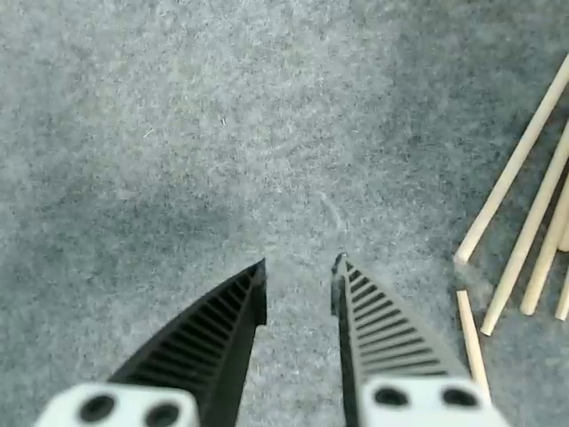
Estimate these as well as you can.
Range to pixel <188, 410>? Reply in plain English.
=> Seen from the camera, pixel <188, 410> lies at a depth of 2.8 in.
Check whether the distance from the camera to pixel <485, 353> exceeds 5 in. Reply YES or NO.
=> YES.
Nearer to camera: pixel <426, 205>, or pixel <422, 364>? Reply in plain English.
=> For pixel <426, 205> versus pixel <422, 364>, closer to the camera is pixel <422, 364>.
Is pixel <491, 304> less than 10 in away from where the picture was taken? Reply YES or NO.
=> YES.
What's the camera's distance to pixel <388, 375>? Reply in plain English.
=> Pixel <388, 375> has a depth from the camera of 3.1 in.
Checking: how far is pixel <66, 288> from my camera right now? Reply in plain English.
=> The distance from the camera to pixel <66, 288> is 8.3 in.
